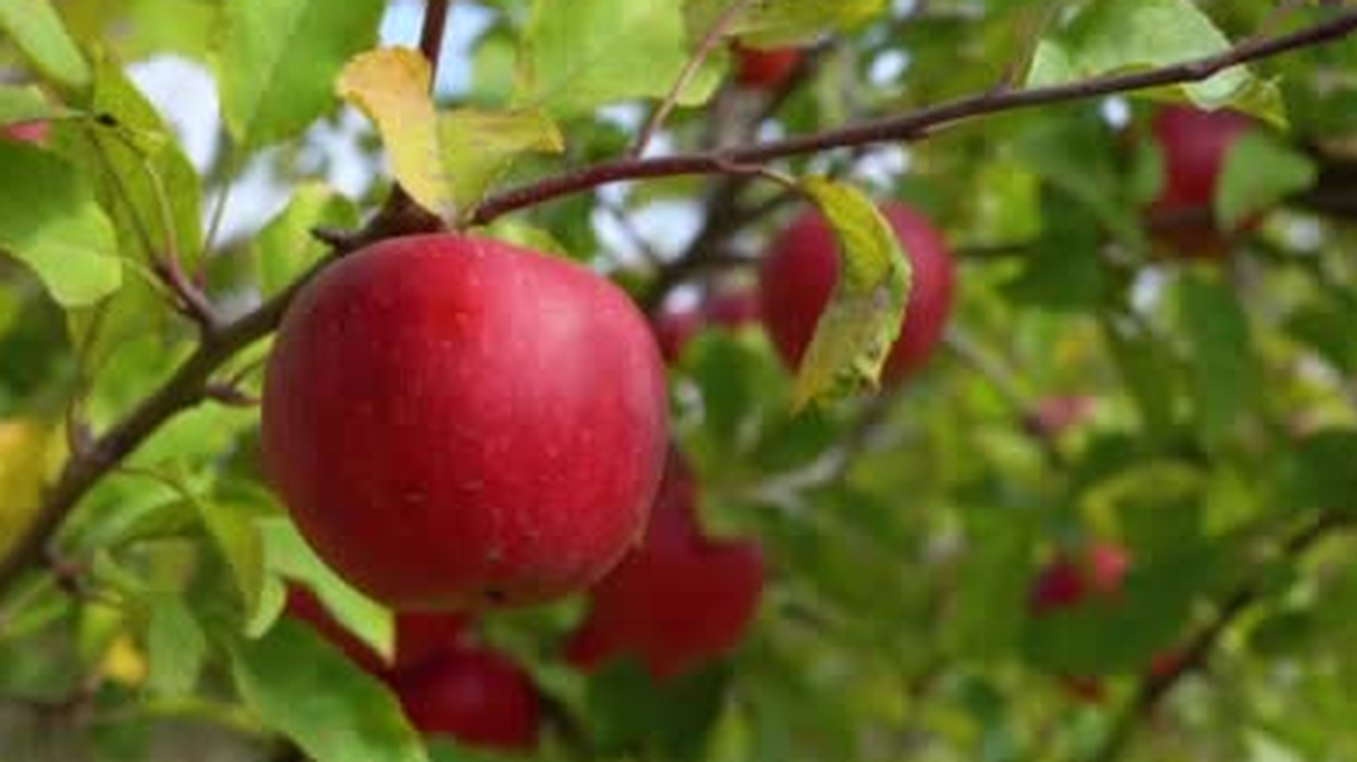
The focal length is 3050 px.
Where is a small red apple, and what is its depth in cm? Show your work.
Location: (464, 422)
Opposite edges: (266, 384), (659, 461)
Size in the image = sqrt((659 - 266)^2 + (461 - 384)^2) = 400 px
Actual size: about 7.2 cm
Distance = focal length * actual size / size in the image = 3050 * 7.2 / 400 = 54.9 cm
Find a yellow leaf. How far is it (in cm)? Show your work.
Location: (405, 120)
Opposite edges: (370, 50), (447, 220)
Size in the image = sqrt((447 - 370)^2 + (220 - 50)^2) = 187 px
Actual size: about 3.2 cm
Distance = focal length * actual size / size in the image = 3050 * 3.2 / 187 = 52.2 cm
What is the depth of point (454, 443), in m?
0.54
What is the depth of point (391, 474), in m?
0.54
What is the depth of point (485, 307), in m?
0.54
